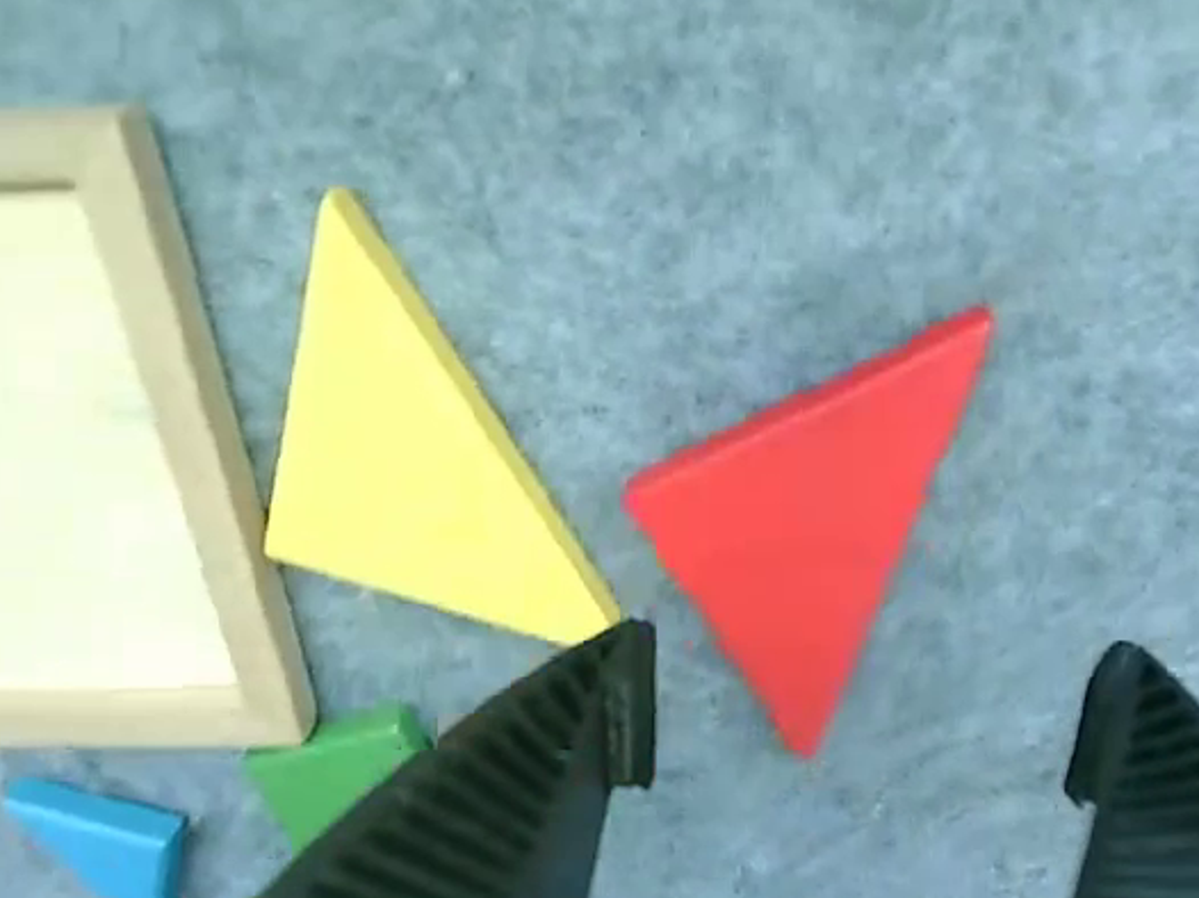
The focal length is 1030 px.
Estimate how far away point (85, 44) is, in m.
0.151
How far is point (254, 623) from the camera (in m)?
0.186
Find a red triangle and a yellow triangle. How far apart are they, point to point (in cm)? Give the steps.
Red triangle: pixel (819, 513), depth ≈ 17.3 cm
Yellow triangle: pixel (400, 470), depth ≈ 17.2 cm
Difference across the image ≈ 7.1 cm
Depth difference = 17.3 − 17.2 = 0.1 cm
Straight-line distance = √(difference across the image² + depth difference²) = √(7.1² + 0.1²) = 7.1 cm
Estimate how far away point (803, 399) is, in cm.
16.9
